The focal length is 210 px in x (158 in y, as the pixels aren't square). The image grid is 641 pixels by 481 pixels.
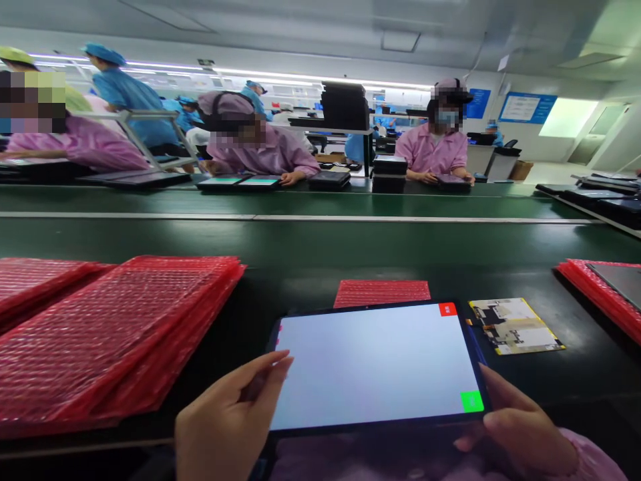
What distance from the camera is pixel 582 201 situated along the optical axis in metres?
0.636

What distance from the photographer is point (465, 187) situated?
37.61 inches

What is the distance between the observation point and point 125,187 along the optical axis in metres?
1.507

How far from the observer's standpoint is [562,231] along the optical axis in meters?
0.695

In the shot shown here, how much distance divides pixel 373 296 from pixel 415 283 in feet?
0.338

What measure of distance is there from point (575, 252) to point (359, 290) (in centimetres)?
112.9

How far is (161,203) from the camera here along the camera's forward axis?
4.109 feet

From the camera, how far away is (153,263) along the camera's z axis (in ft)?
1.770

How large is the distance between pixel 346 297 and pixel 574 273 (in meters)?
0.560

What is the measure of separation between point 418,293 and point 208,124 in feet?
3.873

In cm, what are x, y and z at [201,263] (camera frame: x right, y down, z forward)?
(-21.3, 5.8, 51.7)

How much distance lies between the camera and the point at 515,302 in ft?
1.107

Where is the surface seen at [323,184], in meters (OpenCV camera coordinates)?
(0.021, -0.349, 1.061)

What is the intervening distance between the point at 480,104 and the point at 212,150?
6376mm

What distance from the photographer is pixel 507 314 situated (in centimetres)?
32.0

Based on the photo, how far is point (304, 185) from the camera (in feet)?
3.653

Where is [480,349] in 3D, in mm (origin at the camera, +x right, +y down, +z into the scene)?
(249, 239, 280)
